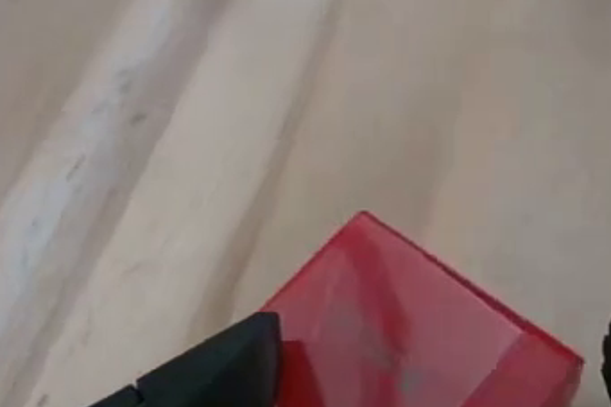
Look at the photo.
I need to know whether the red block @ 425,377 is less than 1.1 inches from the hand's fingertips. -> Yes
